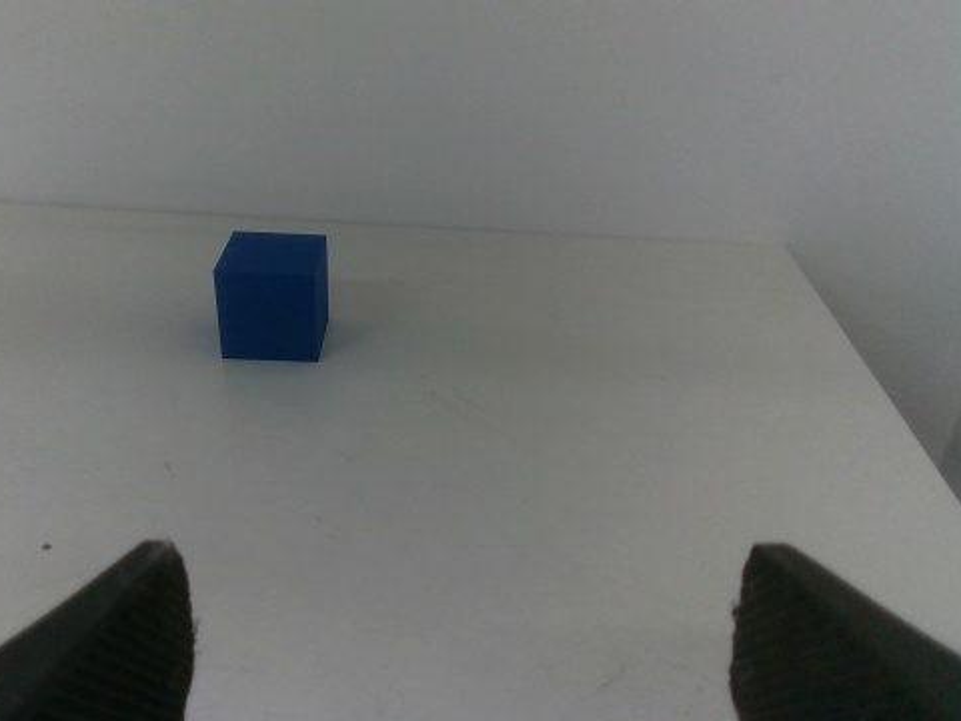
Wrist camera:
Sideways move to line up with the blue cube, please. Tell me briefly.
8.1 cm to the left or so.
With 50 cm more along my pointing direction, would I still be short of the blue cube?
nope
